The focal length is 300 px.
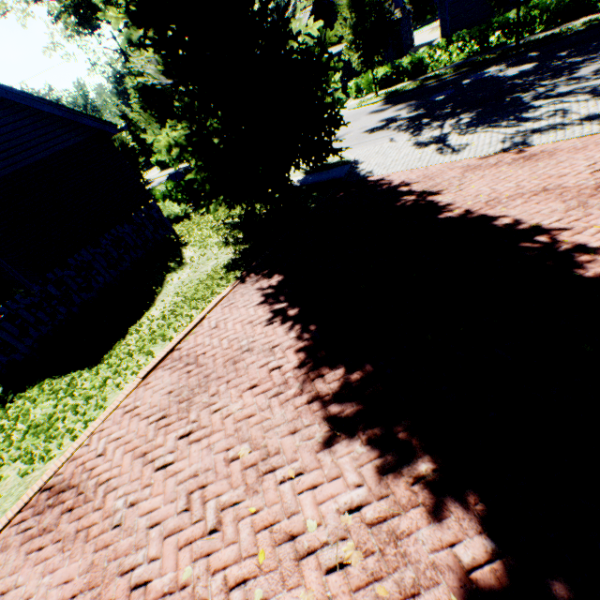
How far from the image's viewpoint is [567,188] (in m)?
5.98

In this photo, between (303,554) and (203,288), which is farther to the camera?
(203,288)

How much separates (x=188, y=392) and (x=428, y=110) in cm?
1663

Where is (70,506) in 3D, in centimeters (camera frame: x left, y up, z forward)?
(300, -270, 392)

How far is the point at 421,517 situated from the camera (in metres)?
2.54

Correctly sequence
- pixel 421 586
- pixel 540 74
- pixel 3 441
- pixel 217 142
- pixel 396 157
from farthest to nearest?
pixel 540 74 > pixel 396 157 > pixel 217 142 > pixel 3 441 > pixel 421 586

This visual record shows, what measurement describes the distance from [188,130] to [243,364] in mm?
6909

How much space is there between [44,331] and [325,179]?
10928 millimetres

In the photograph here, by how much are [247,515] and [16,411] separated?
602 centimetres

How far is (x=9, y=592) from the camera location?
3340mm

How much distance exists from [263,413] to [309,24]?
11077mm

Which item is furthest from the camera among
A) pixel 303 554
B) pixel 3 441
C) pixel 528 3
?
pixel 528 3

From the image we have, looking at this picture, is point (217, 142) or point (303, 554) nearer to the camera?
point (303, 554)

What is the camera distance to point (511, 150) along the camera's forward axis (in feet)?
28.8

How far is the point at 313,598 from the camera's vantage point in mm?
2379

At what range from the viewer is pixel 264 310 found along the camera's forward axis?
6.02 metres

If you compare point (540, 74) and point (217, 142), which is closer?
point (217, 142)

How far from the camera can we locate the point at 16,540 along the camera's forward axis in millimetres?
3830

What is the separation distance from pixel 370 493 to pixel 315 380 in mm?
1569

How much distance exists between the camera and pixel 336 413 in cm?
361

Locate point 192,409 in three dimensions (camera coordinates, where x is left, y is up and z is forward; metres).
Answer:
(1.62, -1.64, 4.52)

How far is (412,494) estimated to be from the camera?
106 inches

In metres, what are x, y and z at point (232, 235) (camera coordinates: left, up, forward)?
(2.31, 2.18, 10.19)
